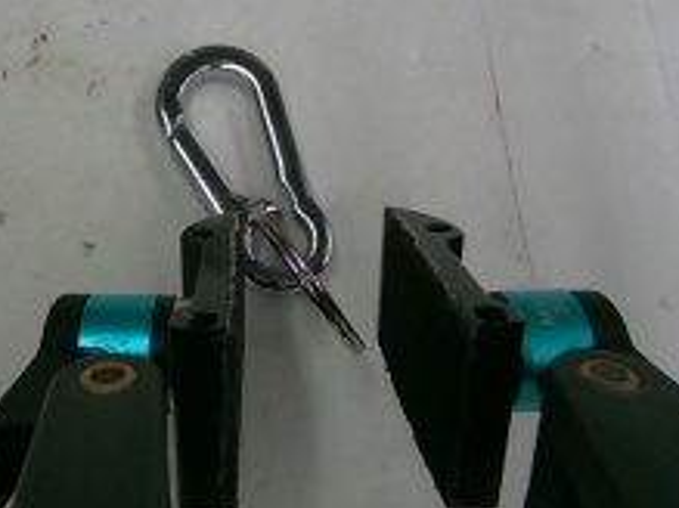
**Question:** How far is the spot at pixel 451,289 from the carabiner at 240,153 (centimetres)? Leave out the unit.
**Answer:** 6.1

**Question:** Give the depth of the carabiner at 240,153 relative to the camera. (in centimetres) Leave out the unit.
**Answer:** 12.6

**Question:** Need depth of the spot at pixel 643,258 from the camera. (in centimetres) Leave out the unit.
**Answer:** 13.9

